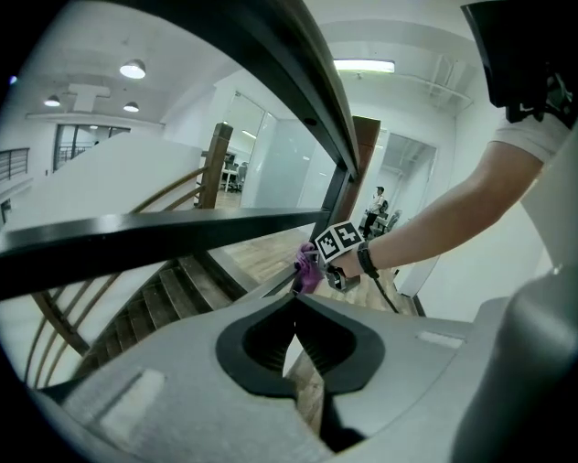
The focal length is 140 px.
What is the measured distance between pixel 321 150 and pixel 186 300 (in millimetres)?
3032

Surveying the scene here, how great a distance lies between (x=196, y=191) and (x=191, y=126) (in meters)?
1.972

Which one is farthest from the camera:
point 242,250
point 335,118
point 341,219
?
point 242,250

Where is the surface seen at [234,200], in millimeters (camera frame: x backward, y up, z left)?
(-3594, 838, 1496)

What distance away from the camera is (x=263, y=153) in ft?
9.844

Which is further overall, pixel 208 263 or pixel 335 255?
pixel 208 263

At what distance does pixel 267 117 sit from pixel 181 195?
8.827 feet

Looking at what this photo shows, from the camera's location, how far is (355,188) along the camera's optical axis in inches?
23.67

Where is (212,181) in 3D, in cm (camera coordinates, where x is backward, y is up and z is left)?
(-131.7, 52.9, 81.7)

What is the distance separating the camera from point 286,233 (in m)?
2.423

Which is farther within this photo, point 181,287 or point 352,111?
point 352,111

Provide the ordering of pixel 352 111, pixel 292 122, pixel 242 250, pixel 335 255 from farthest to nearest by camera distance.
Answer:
pixel 292 122
pixel 352 111
pixel 242 250
pixel 335 255

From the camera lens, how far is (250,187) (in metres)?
3.136

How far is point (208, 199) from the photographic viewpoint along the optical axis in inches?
53.83

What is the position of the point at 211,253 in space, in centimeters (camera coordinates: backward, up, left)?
(-123.2, -22.0, 74.7)

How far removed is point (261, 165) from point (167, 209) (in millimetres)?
2495

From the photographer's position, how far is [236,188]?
4804mm

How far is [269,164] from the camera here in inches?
122.37

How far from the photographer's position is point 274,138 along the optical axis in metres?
2.928

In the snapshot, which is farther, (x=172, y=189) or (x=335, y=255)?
(x=172, y=189)

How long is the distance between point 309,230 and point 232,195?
2.978 metres

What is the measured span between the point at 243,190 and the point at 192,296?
2521mm

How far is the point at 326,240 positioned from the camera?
29.8 centimetres
